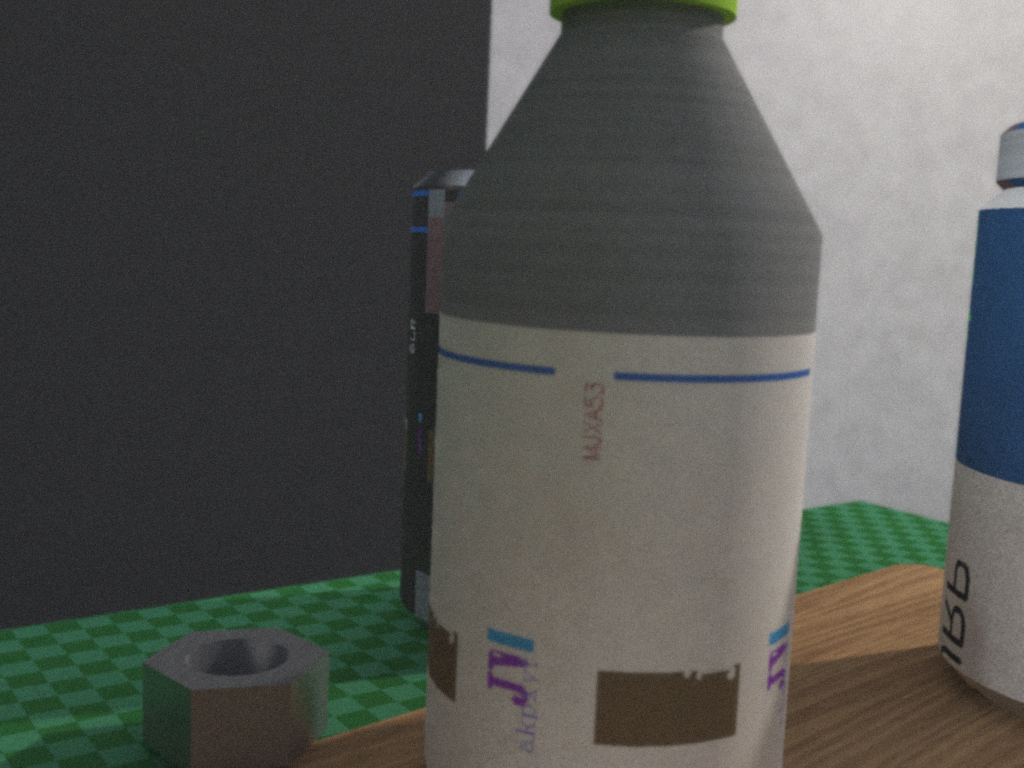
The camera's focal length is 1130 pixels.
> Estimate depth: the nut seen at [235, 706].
21.6 cm
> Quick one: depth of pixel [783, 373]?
16.8 cm
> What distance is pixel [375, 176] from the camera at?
69.3 cm
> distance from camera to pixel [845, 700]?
26.6 cm
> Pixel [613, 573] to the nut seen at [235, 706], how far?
9.2 cm
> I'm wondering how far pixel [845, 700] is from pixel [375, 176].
49.9 cm
